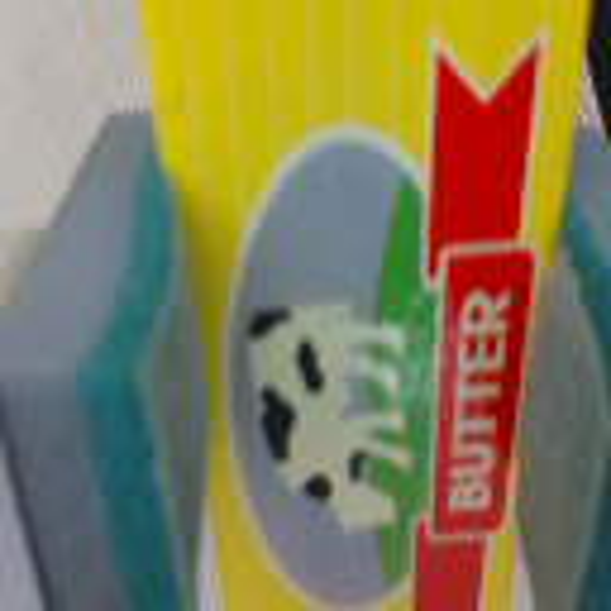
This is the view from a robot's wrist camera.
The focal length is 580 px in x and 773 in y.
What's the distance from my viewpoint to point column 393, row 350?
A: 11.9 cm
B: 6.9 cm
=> B
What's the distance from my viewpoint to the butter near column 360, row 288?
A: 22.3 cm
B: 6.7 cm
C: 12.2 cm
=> B
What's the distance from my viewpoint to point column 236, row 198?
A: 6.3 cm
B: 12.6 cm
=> A
